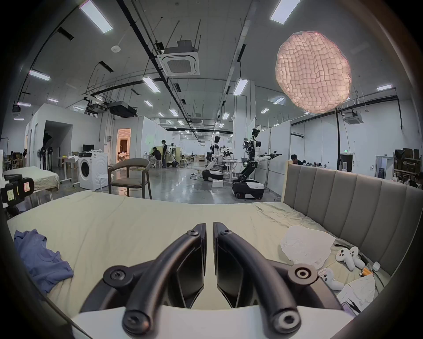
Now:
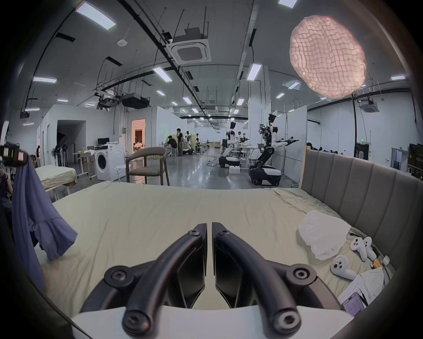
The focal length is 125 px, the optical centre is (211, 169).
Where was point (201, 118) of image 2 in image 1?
[187, 130]
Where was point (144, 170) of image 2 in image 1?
[127, 181]
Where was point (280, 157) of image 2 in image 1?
[263, 170]
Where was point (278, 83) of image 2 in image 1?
[264, 99]
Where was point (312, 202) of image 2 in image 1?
[294, 216]
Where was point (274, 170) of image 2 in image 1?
[257, 184]
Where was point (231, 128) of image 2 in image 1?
[215, 142]
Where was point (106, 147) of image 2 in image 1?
[90, 154]
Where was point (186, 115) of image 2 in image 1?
[172, 128]
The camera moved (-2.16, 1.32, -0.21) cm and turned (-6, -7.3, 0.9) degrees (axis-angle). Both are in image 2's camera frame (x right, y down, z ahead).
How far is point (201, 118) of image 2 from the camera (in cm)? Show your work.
In image 1: (187, 130)
Lens distortion: small
With the camera's turn undone = (187, 130) rotated by (6, 7.3, -0.9) degrees = (202, 116)
Shift in y = 116 - 118 = -2 px, too small to triangulate
Depth ≈ 734.9 cm
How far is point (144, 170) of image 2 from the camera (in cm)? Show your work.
In image 1: (127, 181)
Lens distortion: too large to triangulate
Depth ≈ 162.7 cm
